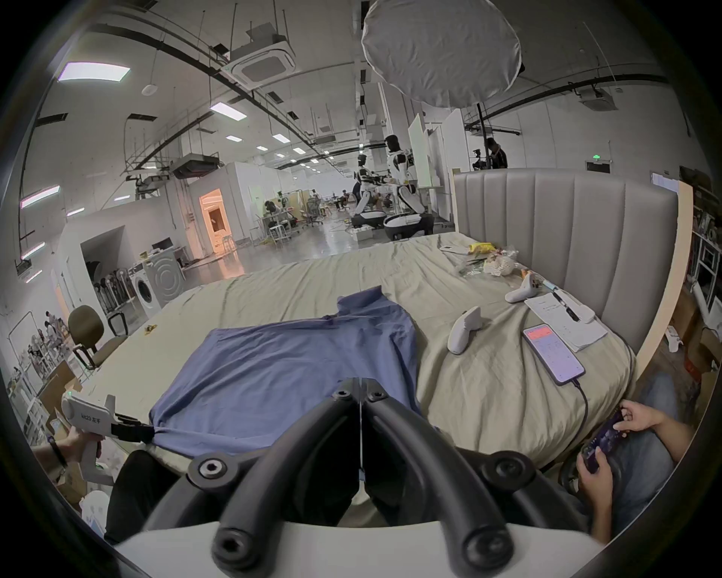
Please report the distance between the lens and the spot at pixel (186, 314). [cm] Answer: 82.6 centimetres
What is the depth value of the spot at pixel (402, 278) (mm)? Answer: 740 millimetres
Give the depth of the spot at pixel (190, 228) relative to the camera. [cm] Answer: 546.1 centimetres
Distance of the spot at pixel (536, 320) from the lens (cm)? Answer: 39.6 centimetres
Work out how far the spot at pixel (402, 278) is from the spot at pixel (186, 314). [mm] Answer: 1033 millimetres
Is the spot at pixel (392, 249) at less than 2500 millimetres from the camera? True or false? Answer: True
